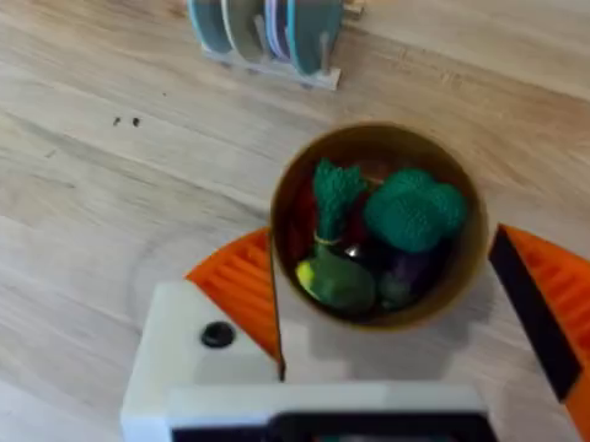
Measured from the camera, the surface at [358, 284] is 12 inches away.
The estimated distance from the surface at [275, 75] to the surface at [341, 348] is 10 inches.
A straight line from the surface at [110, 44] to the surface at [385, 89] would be 10 inches long.
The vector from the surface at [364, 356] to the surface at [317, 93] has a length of 9 inches.
